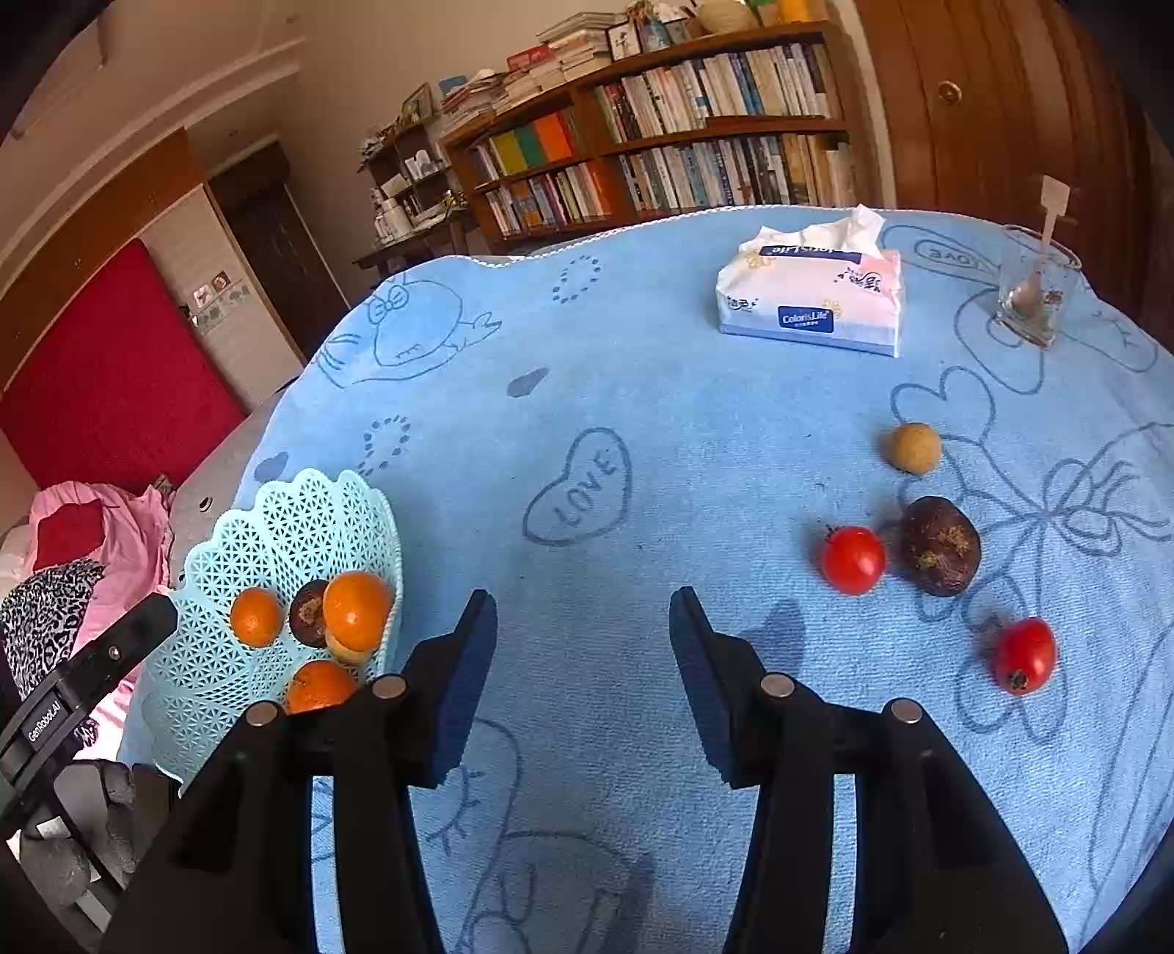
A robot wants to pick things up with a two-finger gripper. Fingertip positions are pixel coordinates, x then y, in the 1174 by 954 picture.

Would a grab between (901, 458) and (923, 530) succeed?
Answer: No

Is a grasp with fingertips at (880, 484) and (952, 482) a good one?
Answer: No

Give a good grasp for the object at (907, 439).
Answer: [[877, 451], [947, 456]]

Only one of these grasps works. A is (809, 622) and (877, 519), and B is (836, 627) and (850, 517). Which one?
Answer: B

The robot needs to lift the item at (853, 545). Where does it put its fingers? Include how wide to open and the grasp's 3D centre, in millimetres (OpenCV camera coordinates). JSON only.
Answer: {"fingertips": [[827, 627], [864, 517]], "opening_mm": 55, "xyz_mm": [108, 35, 159]}

